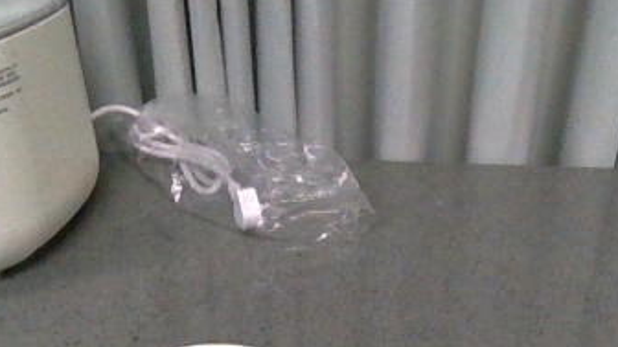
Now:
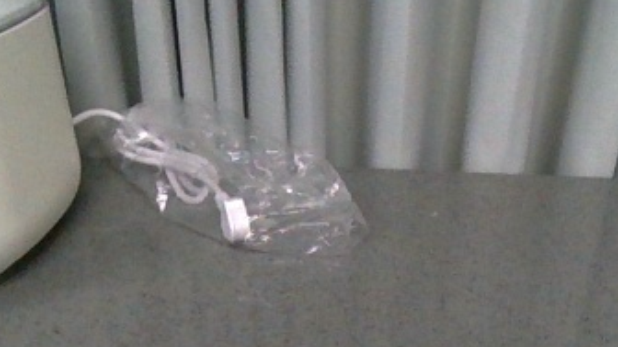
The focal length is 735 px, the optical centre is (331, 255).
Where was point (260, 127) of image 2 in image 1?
[270, 121]
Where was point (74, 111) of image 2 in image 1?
[92, 106]
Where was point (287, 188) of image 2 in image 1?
[298, 177]
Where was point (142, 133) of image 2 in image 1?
[157, 127]
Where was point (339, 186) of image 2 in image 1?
[347, 175]
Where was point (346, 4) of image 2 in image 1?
[353, 2]
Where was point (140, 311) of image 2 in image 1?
[158, 294]
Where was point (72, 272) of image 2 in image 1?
[92, 259]
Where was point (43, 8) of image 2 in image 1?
[63, 6]
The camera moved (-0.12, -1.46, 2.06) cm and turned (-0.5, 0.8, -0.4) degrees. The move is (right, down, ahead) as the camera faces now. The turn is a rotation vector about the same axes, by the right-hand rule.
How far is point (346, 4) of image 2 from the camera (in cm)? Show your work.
Same point in image 1: (353, 2)
Lens distortion: small
Without the rotation = (353, 2) rotated by (0.5, -0.8, 0.4) degrees = (345, -5)
Disparity in y = -5 − 4 = -9 px, too small to triangulate
Estimated depth ≈ 62.7 cm
